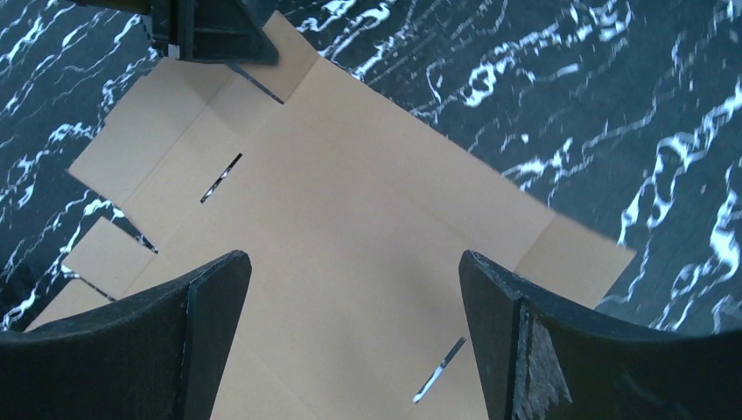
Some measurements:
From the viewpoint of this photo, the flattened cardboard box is 12.8 inches away.
